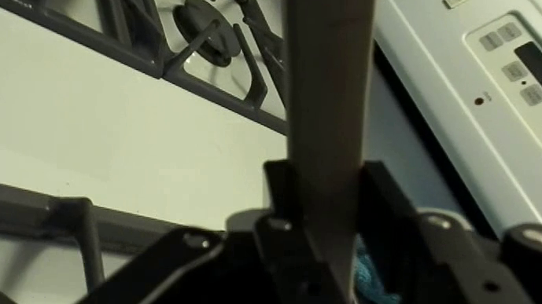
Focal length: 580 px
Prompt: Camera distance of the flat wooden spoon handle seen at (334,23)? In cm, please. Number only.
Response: 13.4

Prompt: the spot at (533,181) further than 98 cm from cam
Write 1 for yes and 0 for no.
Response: 0

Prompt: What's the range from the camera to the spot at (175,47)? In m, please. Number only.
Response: 0.506

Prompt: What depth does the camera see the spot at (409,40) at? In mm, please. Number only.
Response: 618

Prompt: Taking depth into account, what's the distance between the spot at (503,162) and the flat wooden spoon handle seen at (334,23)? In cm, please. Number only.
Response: 43.9

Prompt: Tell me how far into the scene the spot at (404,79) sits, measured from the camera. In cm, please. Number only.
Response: 60.9

